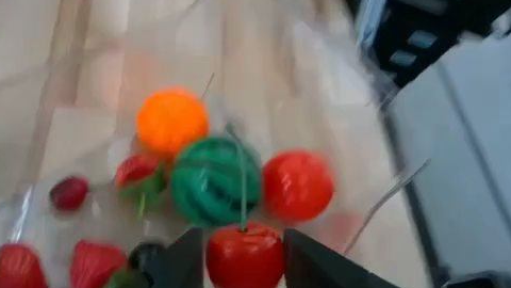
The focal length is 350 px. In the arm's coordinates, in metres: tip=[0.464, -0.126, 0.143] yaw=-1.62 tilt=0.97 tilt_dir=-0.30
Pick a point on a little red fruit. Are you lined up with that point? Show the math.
Little red fruit: pixel (244, 266)
Spot straight below the gripper: (244, 243)
Offset right in the picture ≈ -0.004 m
Offset up in the picture ≈ -0.010 m
Picture right, in the arm's axes = (cos(yaw), sin(yaw)) = (cos(-1.62), sin(-1.62)) = (-0.049, -0.999)
Picture up, in the arm's axes = (-sin(yaw), cos(yaw)) = (0.999, -0.049)
Move = offset right × picture right + offset up × picture up = -0.004 × (-0.049, -0.999) + (-0.010) × (0.999, -0.049) = (-0.010, 0.004) m
Target = tip + move = (0.464, -0.126) + (-0.010, 0.004) = (0.454, -0.122) m
Distance to move = √((-0.010)² + 0.004²) = 0.011 m
Lined up (within 0.02 m)? 0.011 < 0.02, so yes
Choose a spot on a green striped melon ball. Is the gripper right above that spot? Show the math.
Green striped melon ball: pixel (212, 179)
Spot straight below the gripper: (244, 243)
Offset right in the picture ≈ 0.011 m (measured parallel to the ground, though from here the point appears left of the landing spot)
Offset up in the picture ≈ 0.065 m
Picture right, in the arm's axes = (cos(yaw), sin(yaw)) = (cos(-1.62), sin(-1.62)) = (-0.049, -0.999)
Picture up, in the arm's axes = (-sin(yaw), cos(yaw)) = (0.999, -0.049)
Move = offset right × picture right + offset up × picture up = 0.011 × (-0.049, -0.999) + 0.065 × (0.999, -0.049) = (0.064, -0.014) m
Target = tip + move = (0.464, -0.126) + (0.064, -0.014) = (0.528, -0.140) m
Distance to move = √(0.064² + (-0.014)²) = 0.066 m
Lined up (within 0.02 m)? 0.066 ≥ 0.02, so no
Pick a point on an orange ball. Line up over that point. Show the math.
Orange ball: pixel (172, 120)
Spot straight below the gripper: (244, 243)
Offset right in the picture ≈ -0.012 m
Offset up in the picture ≈ 0.118 m
Picture right, in the arm's axes = (cos(yaw), sin(yaw)) = (cos(-1.62), sin(-1.62)) = (-0.049, -0.999)
Picture up, in the arm's axes = (-sin(yaw), cos(yaw)) = (0.999, -0.049)
Move = offset right × picture right + offset up × picture up = -0.012 × (-0.049, -0.999) + 0.118 × (0.999, -0.049) = (0.118, 0.006) m
Target = tip + move = (0.464, -0.126) + (0.118, 0.006) = (0.582, -0.120) m
Distance to move = √(0.118² + 0.006²) = 0.118 m
Lined up before the move (within 0.02 m)? 0.118 ≥ 0.02, so no
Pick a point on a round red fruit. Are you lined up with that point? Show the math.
Round red fruit: pixel (297, 185)
Spot straight below the gripper: (244, 243)
Offset right in the picture ≈ 0.077 m
Offset up in the picture ≈ 0.083 m
Picture right, in the arm's axes = (cos(yaw), sin(yaw)) = (cos(-1.62), sin(-1.62)) = (-0.049, -0.999)
Picture up, in the arm's axes = (-sin(yaw), cos(yaw)) = (0.999, -0.049)
Move = offset right × picture right + offset up × picture up = 0.077 × (-0.049, -0.999) + 0.083 × (0.999, -0.049) = (0.079, -0.081) m
Target = tip + move = (0.464, -0.126) + (0.079, -0.081) = (0.543, -0.207) m
Distance to move = √(0.079² + (-0.081)²) = 0.113 m
Lined up (within 0.02 m)? 0.113 ≥ 0.02, so no
